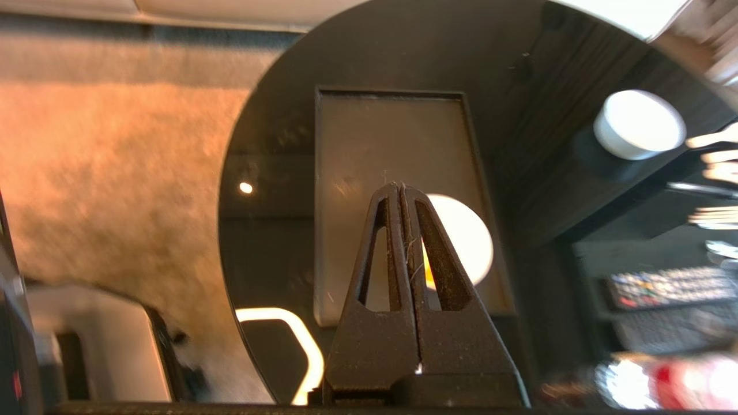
The point at [293, 125] — depth?
=> ~22.2 inches
Estimate depth: the tray @ [369, 149].
=> ~21.8 inches
Measure the tray @ [369, 149] to the point at [293, 125], straight line.
=> ~4.8 inches
Find the distance between the dish @ [467, 241] and the camera.
=> ~17.6 inches
